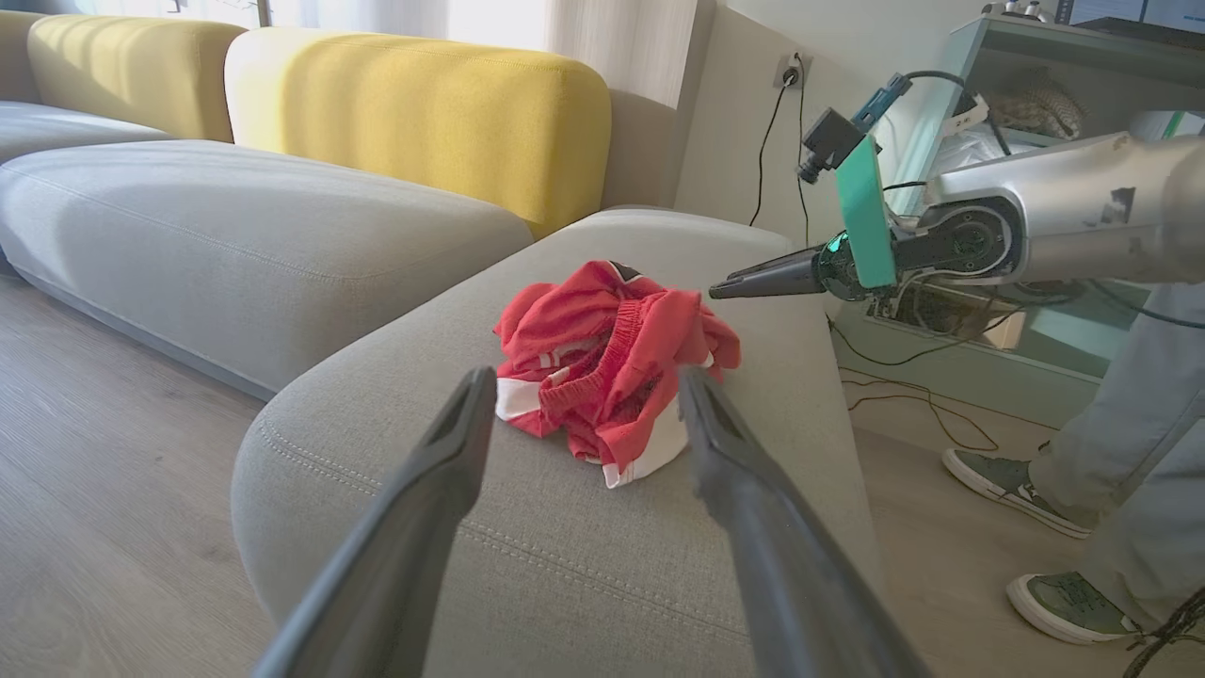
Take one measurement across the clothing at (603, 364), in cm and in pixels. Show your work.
True size ~ 13.5 cm
Opposite edges: (563, 428), (656, 282)
Size in pixels = sqrt((656 - 563)**2 + (428 - 282)**2) = 173 px
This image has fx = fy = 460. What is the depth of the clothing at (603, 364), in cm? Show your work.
Depth = focal length * true size / size in pixels = 460 * 13.5 / 173 = 35.9 cm
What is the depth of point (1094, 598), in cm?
67.1
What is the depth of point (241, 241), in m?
0.70
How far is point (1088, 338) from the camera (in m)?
1.24
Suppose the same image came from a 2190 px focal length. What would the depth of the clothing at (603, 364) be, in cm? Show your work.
Depth = focal length * true size / size in pixels = 2190 * 13.5 / 173 = 170.9 cm
